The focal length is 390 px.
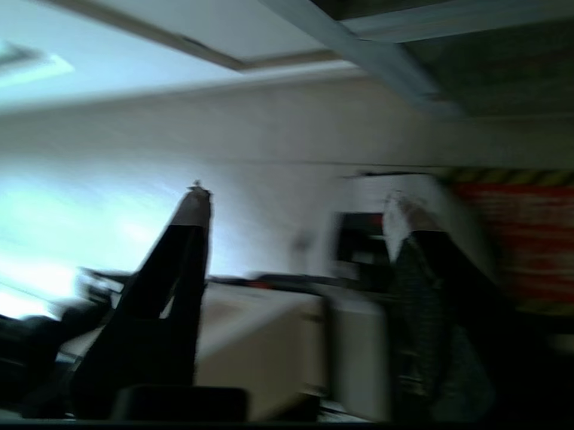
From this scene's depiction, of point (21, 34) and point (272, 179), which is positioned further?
point (272, 179)

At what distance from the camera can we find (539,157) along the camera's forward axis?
1112 mm

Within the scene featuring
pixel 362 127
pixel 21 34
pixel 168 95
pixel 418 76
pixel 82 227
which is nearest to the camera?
pixel 418 76

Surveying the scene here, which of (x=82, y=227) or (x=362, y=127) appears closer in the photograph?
(x=362, y=127)

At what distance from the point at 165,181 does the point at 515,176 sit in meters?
1.45

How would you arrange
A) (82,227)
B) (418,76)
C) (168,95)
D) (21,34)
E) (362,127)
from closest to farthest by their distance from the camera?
(418,76) < (21,34) < (362,127) < (168,95) < (82,227)

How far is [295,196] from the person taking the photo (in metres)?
1.53

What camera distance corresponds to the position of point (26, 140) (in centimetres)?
241.6

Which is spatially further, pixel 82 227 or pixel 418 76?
pixel 82 227

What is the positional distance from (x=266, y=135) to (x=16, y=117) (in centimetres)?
189.0

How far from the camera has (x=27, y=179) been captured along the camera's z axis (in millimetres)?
2515

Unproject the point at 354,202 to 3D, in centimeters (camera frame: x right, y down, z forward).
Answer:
(19.4, -3.6, 114.6)

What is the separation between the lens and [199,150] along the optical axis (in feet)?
5.74

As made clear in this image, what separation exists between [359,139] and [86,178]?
1.63m

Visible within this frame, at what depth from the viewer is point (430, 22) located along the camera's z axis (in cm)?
33.9

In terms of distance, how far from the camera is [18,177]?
2.56 metres

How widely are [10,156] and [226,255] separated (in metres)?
1.87

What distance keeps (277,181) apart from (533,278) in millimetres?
909

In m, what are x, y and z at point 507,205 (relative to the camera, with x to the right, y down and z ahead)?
(0.635, -0.026, 1.160)

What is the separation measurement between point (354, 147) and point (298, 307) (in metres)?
0.97

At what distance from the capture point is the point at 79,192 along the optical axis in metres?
2.26

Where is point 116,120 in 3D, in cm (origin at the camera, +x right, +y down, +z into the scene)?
(-88.3, -48.9, 199.2)

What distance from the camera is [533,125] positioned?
1109 mm
